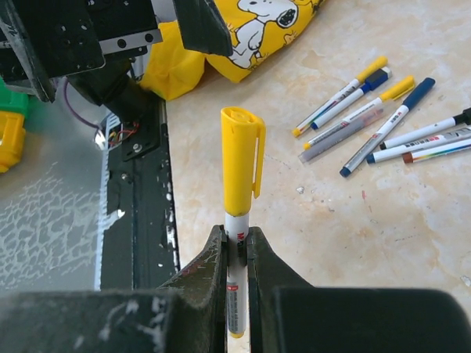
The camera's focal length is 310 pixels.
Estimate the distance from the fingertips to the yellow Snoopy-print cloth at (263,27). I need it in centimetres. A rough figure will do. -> 37
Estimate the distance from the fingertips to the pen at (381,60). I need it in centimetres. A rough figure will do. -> 32
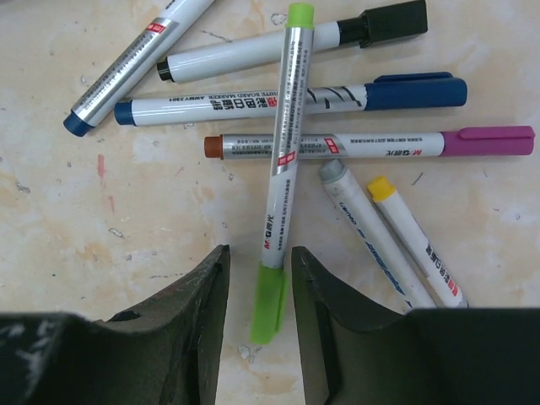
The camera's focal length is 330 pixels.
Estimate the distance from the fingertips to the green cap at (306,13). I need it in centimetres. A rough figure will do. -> 9
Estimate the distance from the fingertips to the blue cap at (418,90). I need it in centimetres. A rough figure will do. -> 9
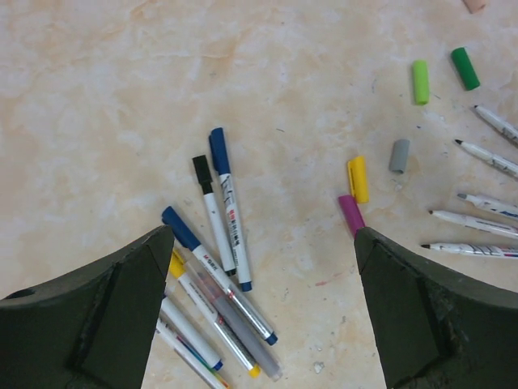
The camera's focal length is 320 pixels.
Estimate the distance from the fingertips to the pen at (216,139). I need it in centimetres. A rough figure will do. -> 15
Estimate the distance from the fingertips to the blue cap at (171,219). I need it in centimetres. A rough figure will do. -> 14
